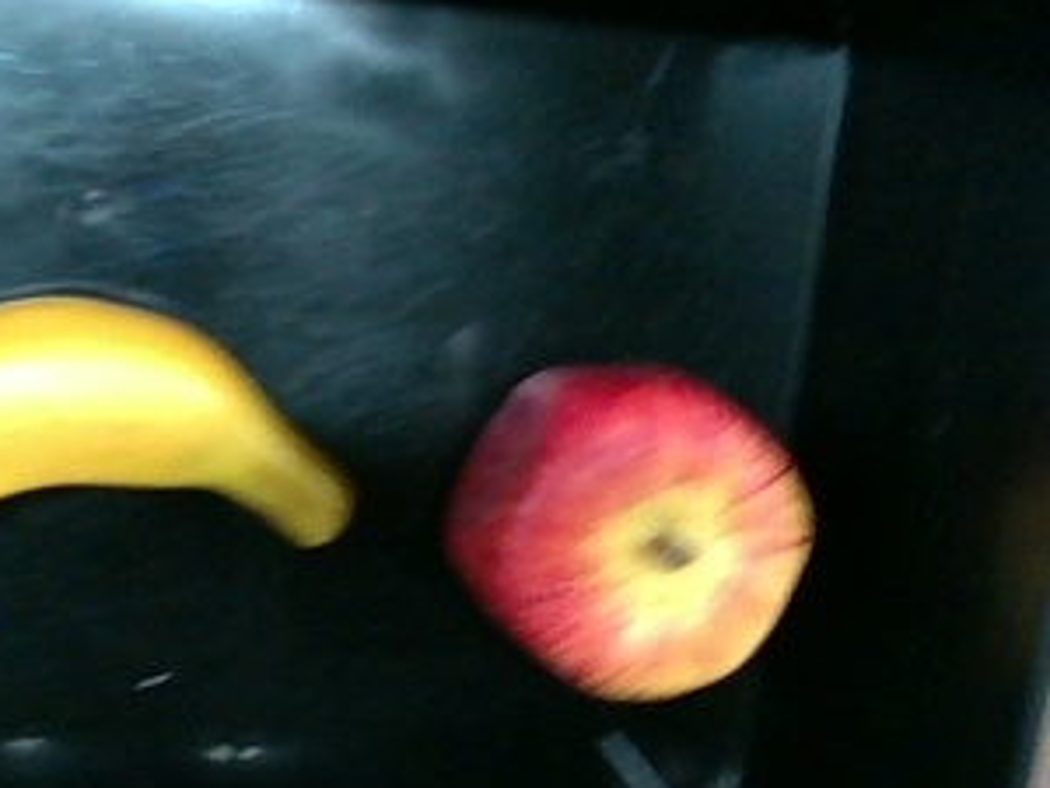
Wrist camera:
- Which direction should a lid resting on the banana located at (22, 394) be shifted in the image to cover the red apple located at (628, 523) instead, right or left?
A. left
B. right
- B.
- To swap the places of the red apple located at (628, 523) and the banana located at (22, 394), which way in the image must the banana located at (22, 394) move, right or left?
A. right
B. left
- A.
